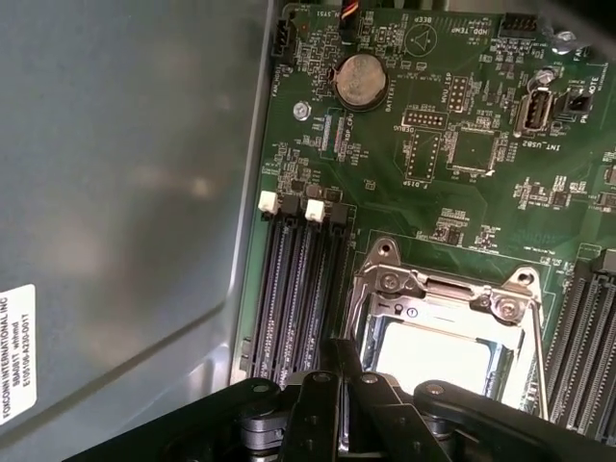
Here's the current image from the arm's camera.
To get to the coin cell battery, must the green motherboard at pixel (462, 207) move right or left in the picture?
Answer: Left
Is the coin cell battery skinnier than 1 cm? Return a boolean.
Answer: False
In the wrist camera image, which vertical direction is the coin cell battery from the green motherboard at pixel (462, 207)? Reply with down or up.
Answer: Up
